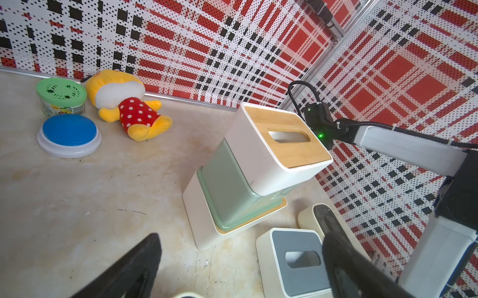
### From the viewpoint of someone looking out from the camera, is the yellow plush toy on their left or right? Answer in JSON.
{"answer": "left"}

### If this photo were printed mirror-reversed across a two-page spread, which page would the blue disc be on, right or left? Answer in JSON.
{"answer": "right"}

